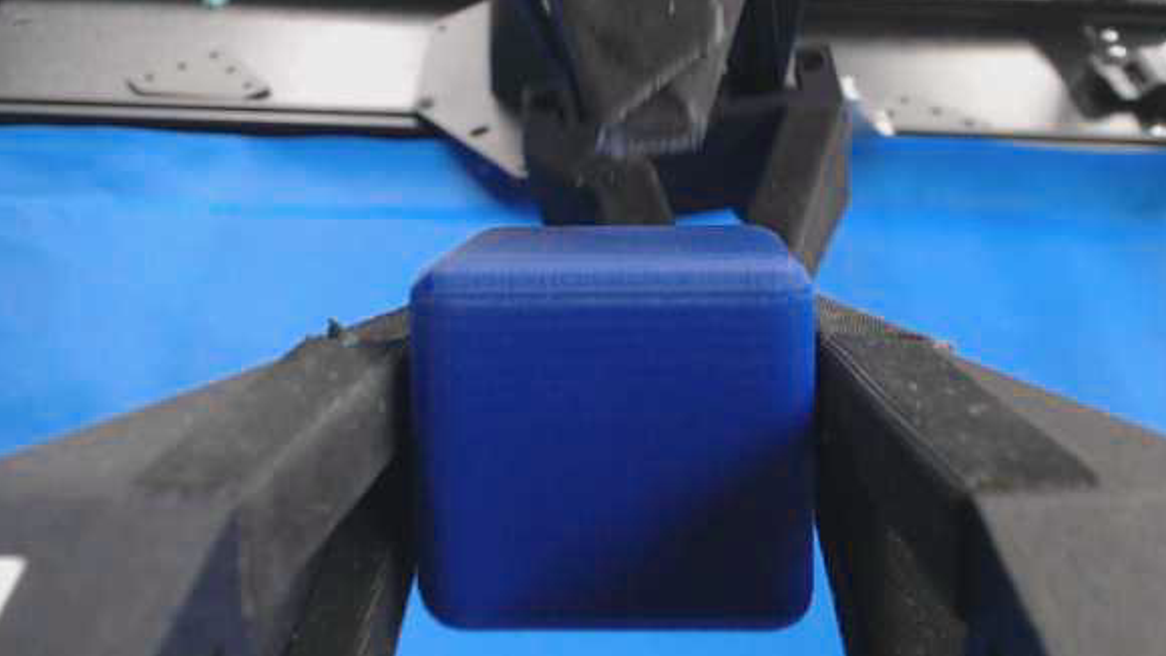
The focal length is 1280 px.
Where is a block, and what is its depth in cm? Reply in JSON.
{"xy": [612, 447], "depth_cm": 14.7}
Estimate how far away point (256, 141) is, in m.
0.657
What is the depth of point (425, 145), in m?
0.658
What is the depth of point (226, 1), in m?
0.785
